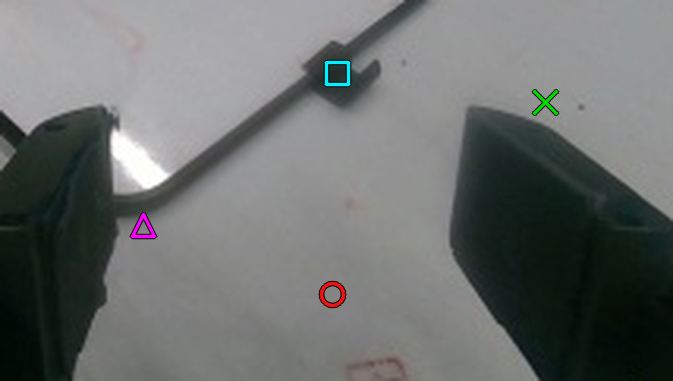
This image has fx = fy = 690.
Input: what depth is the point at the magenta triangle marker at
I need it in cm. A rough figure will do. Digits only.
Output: 17
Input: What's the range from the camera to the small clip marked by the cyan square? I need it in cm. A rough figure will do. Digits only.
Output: 21
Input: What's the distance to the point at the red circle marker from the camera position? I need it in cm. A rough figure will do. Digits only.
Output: 17
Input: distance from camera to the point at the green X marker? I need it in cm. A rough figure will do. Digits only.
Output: 23
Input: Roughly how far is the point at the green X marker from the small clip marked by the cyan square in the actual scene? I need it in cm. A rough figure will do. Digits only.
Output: 7
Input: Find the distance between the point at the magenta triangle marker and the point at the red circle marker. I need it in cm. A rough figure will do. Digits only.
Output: 5
